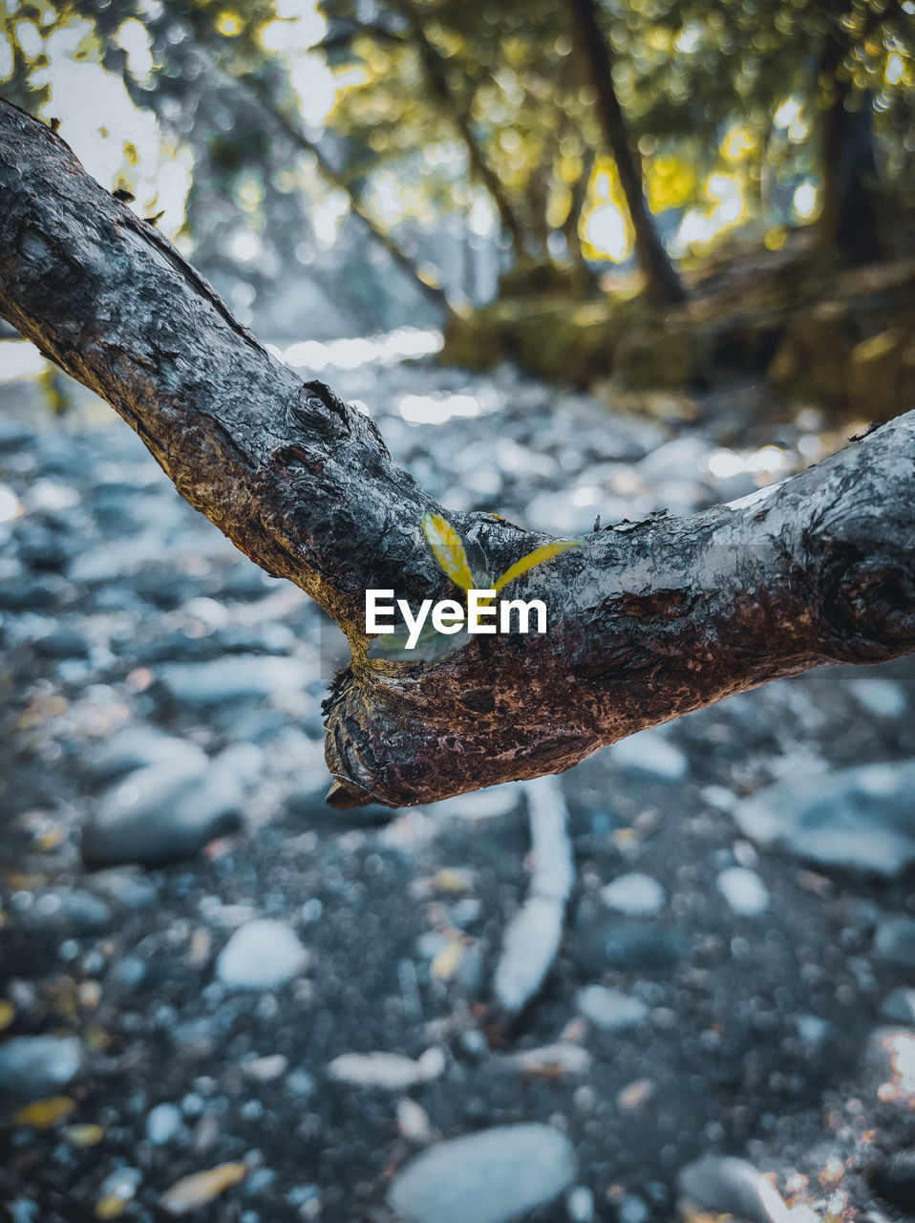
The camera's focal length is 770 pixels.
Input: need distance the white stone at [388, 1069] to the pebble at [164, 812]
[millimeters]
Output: Around 374 mm
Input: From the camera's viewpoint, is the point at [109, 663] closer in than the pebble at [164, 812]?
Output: No
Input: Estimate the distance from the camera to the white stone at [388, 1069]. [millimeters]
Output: Around 674 mm
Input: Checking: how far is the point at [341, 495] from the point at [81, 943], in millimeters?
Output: Around 604 mm
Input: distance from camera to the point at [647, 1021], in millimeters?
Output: Around 700 mm
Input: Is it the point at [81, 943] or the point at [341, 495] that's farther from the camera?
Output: The point at [81, 943]
